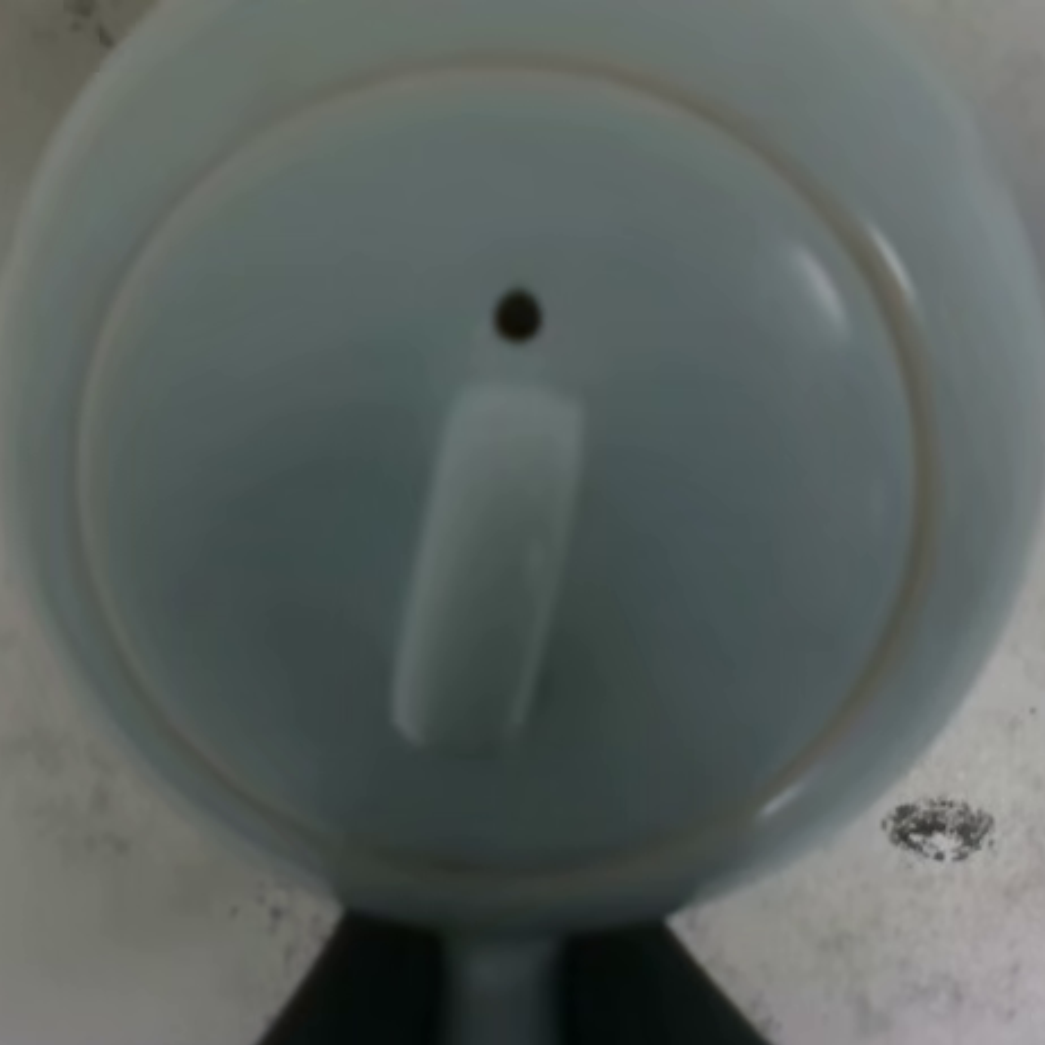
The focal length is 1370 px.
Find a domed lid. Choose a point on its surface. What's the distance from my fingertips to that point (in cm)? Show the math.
Where the fingertips would meet: at (510, 880), depth ≈ 12.4 cm
Domed lid: at (503, 442), depth ≈ 10.0 cm
Forward = object depth - fingertip depth = 10.0 - 12.4 = -2.4 cm
Right of the fingertips ≈ -0.1 cm
Down from the fingertips ≈ -3.8 cm
Straight-line distance = sqrt(forward^2 + right^2 + down^2) = sqrt((-2.4)^2 + (-0.1)^2 + (-3.8)^2) = 4.5 cm
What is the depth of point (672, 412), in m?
0.102
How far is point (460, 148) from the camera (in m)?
0.102
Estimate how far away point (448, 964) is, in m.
0.101
